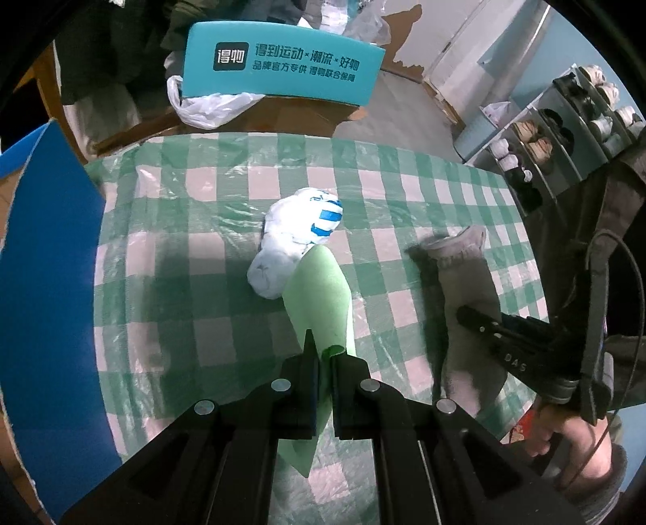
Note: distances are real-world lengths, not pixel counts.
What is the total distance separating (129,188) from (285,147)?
157 millimetres

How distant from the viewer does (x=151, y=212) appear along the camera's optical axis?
6.46 inches

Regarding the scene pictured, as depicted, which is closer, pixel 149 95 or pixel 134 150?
pixel 134 150

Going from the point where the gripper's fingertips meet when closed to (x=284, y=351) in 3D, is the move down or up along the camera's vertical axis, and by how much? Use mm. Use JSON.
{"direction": "down", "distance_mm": 27}

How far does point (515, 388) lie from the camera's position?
250mm

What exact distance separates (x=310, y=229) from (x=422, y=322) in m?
0.156

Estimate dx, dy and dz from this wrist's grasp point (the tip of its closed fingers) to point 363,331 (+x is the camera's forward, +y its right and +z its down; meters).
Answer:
(0.085, 0.038, 0.018)

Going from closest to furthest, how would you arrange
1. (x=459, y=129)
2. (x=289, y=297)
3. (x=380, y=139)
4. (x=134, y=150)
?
(x=289, y=297), (x=134, y=150), (x=380, y=139), (x=459, y=129)

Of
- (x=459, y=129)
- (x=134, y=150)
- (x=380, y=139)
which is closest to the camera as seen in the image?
(x=134, y=150)

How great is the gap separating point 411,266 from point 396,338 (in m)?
0.080

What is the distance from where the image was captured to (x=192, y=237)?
18.0cm

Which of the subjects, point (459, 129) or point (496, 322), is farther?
point (459, 129)

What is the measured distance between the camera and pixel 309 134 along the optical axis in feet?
1.592

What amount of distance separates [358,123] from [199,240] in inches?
36.67

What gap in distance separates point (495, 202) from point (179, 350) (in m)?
0.473

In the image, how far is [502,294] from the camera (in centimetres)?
29.2

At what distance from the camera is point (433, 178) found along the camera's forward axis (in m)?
0.294

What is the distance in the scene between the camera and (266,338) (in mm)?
184

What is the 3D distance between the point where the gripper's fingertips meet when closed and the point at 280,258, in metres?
0.067

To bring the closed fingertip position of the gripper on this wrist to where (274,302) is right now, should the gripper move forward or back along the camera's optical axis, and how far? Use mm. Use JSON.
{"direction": "forward", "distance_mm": 64}

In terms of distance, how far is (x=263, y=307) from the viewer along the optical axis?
0.624 ft

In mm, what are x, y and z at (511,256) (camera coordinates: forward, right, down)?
(316, 309, -27)

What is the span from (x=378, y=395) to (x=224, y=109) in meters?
0.419

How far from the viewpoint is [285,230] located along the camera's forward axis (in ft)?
0.558

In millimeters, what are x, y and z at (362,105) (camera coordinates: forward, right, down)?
(405, 81, -330)

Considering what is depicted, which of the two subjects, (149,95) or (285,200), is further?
(149,95)

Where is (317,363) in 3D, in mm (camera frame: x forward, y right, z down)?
(95, -1, 37)
